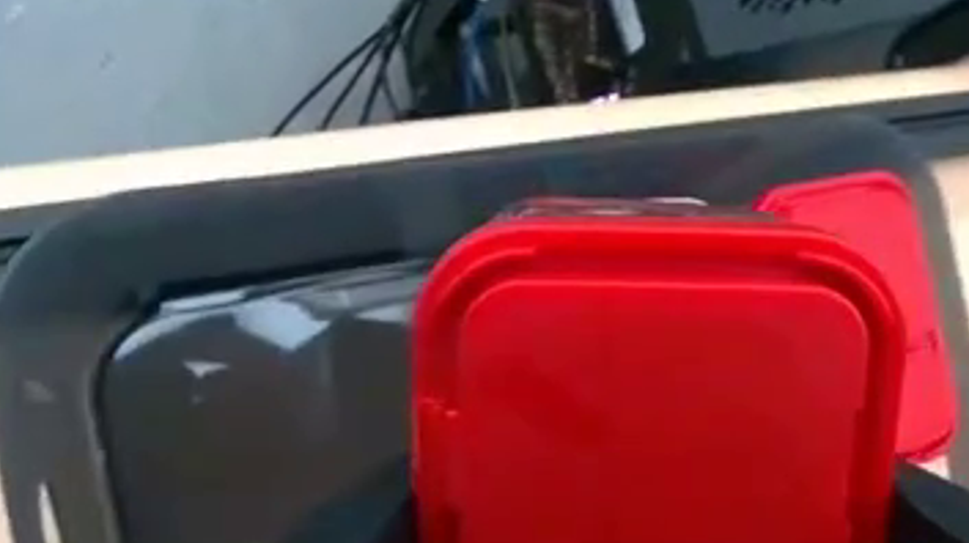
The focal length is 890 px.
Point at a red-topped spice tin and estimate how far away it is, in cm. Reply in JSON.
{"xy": [646, 497], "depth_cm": 8.3}
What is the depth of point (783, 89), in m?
0.295
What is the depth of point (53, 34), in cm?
100.6
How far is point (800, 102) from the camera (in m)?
0.287
